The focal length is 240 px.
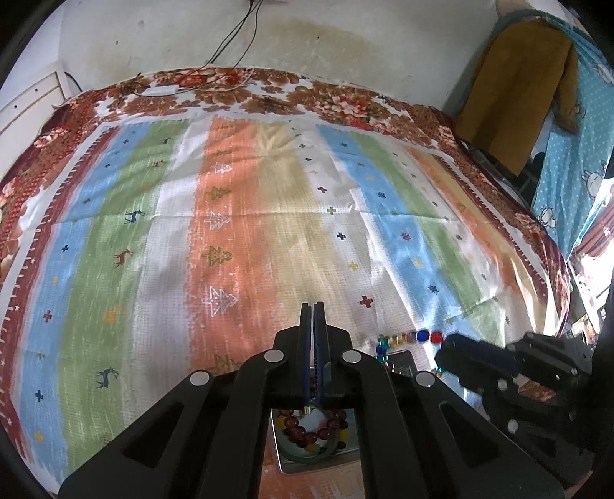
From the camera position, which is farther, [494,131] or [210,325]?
[494,131]

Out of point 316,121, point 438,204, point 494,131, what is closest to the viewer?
point 438,204

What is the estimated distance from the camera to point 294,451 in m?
0.172

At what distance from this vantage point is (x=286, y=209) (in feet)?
1.273

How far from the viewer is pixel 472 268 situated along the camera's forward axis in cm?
43.6

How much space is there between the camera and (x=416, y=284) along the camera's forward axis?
36.1 cm

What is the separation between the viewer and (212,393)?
0.061m

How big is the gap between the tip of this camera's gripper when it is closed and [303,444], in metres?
0.161

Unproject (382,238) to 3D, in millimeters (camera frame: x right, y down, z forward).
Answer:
(127, -27, 406)

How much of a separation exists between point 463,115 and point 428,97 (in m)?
0.245

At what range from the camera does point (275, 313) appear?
27.3 centimetres

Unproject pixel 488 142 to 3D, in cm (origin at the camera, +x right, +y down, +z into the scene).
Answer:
(86.5, -54.3, 81.1)

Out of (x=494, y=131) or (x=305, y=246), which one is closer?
(x=305, y=246)

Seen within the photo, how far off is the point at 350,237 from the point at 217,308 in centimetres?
23.5

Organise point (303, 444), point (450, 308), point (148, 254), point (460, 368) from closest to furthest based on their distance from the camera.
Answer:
point (460, 368)
point (303, 444)
point (148, 254)
point (450, 308)

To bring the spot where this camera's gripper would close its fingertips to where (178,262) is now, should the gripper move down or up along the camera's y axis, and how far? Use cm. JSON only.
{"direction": "up", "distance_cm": 2.3}

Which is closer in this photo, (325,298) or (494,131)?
(325,298)

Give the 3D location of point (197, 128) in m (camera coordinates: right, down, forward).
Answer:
(-0.287, -0.317, 0.487)

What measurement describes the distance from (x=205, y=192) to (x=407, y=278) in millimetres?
370

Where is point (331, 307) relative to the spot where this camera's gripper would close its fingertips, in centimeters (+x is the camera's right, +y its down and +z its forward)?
(2.6, 3.5, 16.7)

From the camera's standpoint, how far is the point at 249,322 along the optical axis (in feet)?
0.847

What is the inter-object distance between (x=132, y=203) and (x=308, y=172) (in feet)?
1.145

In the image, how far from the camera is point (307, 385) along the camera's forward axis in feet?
0.229

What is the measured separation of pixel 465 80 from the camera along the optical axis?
0.888 m

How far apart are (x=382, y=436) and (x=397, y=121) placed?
1.118 meters

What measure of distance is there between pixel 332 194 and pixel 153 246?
324 millimetres

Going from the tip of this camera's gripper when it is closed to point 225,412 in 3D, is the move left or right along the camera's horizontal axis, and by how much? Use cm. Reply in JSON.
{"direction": "left", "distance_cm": 2.4}
